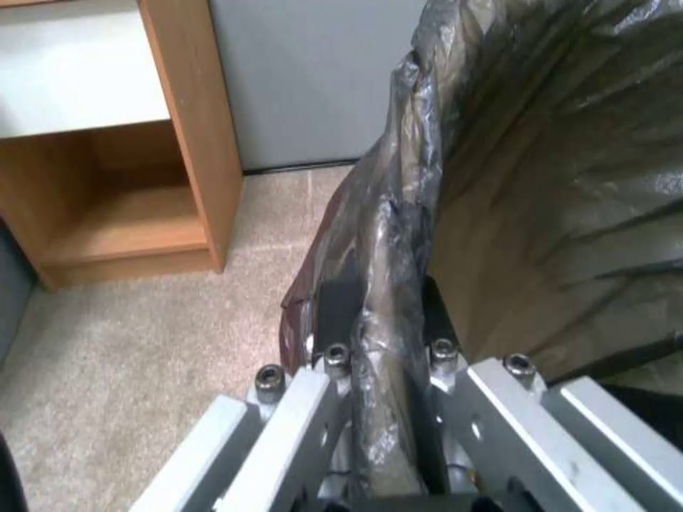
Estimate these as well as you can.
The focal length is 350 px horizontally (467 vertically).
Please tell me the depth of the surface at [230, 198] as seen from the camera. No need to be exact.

35 inches

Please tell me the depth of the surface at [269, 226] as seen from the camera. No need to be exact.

35 inches

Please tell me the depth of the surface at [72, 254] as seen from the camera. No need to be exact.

30 inches

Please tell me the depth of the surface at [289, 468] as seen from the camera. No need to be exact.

3 inches

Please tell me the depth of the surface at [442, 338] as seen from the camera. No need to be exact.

4 inches

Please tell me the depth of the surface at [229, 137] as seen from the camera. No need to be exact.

36 inches

